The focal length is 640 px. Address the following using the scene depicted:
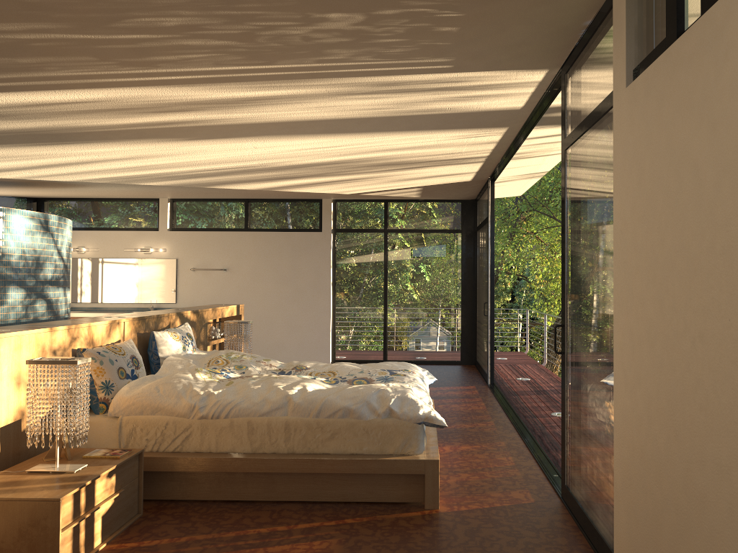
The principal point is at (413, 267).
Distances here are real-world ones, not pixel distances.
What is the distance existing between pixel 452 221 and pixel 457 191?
1233mm

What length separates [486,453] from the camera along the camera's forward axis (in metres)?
4.60

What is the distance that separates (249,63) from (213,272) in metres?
7.06

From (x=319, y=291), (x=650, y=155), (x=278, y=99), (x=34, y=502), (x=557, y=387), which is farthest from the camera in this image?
(x=319, y=291)

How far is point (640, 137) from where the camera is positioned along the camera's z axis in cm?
227

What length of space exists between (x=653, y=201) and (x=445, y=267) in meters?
7.47

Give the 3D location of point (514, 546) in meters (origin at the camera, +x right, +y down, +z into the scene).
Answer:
(0.47, 1.31, 2.97)

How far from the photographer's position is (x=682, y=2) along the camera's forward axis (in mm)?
2018

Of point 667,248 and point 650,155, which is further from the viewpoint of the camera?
point 650,155

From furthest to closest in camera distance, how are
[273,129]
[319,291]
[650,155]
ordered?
1. [319,291]
2. [273,129]
3. [650,155]

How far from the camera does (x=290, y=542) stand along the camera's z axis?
300 centimetres

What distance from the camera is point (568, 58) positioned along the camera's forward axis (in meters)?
3.51

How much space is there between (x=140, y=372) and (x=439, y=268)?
5982 millimetres

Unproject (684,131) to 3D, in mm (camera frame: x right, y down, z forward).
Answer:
(802, -402, 1886)

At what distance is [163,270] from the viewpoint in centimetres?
952

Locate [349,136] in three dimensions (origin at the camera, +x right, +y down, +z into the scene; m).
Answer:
(-0.46, -0.94, 4.56)

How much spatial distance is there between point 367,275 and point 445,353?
5.48 feet

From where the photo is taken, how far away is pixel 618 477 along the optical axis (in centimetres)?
250

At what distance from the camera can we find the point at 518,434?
17.0 feet

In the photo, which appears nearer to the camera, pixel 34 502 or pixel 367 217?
pixel 34 502

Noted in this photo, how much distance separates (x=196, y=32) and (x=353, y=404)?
2.09m

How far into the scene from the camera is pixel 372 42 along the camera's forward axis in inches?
113

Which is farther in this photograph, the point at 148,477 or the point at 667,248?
the point at 148,477
